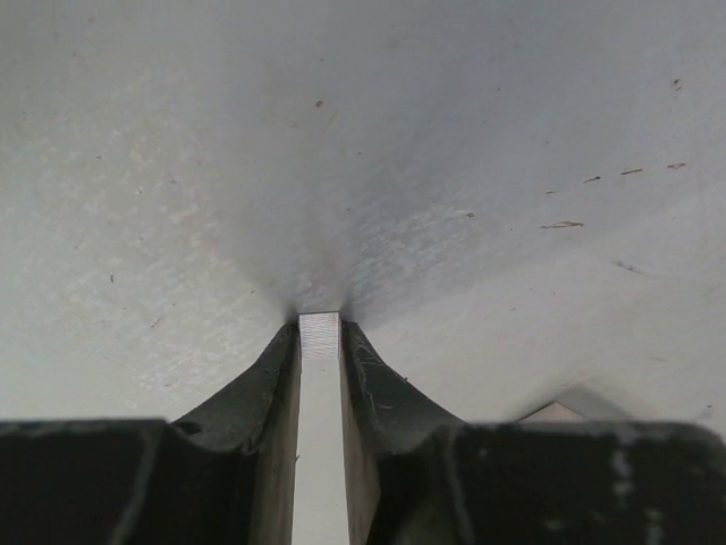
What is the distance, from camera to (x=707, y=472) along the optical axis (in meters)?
0.033

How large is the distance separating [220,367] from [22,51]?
0.337ft

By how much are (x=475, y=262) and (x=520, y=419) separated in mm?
97

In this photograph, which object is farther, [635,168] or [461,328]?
[461,328]

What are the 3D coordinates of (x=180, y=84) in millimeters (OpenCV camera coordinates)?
(-36, -37, 94)

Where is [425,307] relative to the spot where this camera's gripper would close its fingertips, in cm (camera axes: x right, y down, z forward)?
(3.3, -0.8, 0.2)

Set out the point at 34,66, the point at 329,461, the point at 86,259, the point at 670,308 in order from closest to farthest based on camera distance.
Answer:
the point at 34,66, the point at 86,259, the point at 670,308, the point at 329,461

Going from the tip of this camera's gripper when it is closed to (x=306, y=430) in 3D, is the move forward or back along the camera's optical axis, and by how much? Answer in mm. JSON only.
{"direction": "forward", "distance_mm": 42}

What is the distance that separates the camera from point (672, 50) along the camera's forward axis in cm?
10.6

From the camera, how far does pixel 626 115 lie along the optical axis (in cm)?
11.5

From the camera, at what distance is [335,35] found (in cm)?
9.3

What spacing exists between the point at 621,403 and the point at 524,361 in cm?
6.2

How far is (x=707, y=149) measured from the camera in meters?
0.125

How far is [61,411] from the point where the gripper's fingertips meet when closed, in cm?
9.4

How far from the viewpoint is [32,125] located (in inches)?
3.71

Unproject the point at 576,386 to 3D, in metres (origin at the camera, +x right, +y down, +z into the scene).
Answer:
(0.082, 0.044, 0.194)

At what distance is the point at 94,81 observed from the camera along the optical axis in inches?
3.57

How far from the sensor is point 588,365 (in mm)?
184

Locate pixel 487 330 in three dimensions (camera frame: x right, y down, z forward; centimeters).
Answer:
(4.0, 1.9, 16.2)

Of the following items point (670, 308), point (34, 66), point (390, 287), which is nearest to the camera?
point (34, 66)

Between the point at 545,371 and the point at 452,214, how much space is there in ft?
0.290

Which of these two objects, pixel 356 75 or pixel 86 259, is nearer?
pixel 356 75

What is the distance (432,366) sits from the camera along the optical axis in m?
0.171

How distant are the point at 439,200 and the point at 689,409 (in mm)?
172

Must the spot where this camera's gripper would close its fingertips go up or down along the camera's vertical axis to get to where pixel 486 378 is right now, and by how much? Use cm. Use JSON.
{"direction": "down", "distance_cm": 2.1}

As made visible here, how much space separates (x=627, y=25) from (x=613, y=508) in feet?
0.331
